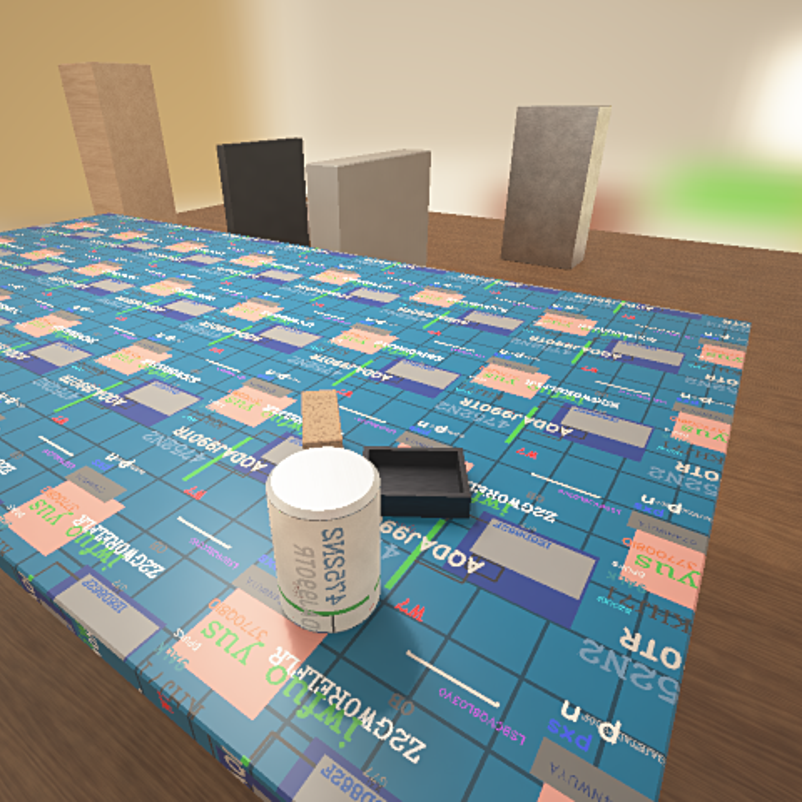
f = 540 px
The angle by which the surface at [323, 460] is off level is 0 deg.
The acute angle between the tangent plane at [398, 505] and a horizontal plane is 90 deg.
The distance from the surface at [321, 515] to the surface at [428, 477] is 214 millimetres.
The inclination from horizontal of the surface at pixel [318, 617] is 90 deg.
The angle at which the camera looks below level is 30 deg.
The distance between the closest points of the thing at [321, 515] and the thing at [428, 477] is 51 millimetres.
